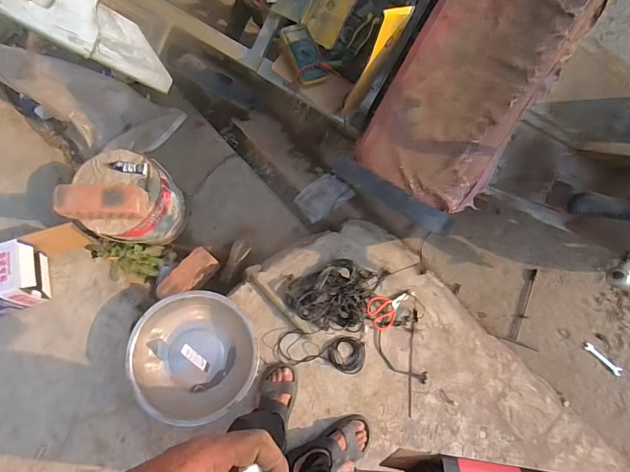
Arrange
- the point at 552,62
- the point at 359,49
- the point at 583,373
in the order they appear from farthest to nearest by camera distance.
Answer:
the point at 583,373
the point at 359,49
the point at 552,62

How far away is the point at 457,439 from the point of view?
4.198ft

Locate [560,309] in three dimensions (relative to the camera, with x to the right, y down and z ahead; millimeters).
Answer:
(899, 271, 1436)

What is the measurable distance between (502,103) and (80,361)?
4.713ft

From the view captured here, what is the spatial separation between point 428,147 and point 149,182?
2.909ft

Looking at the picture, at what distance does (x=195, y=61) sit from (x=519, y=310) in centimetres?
144.7

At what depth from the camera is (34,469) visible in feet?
3.872

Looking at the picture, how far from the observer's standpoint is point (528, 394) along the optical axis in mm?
1354

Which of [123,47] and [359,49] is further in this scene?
[359,49]

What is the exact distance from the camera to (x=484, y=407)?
4.333 ft

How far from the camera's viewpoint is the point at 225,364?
4.199 ft

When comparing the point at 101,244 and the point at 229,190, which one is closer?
the point at 101,244

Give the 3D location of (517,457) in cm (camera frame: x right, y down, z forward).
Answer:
(66.0, 72.4, 128.2)

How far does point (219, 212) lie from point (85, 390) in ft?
2.554

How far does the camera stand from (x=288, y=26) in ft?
3.932

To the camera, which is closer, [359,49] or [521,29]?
[521,29]

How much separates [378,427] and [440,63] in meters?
1.090

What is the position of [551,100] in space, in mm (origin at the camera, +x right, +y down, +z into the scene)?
(772, -443, 1279)

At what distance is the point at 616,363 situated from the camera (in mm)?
1381

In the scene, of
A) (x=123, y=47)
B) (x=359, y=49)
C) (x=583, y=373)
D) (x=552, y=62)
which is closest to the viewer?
(x=123, y=47)

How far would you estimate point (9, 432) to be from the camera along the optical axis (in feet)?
3.937

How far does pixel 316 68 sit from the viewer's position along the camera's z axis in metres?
1.155

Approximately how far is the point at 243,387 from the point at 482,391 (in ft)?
2.627
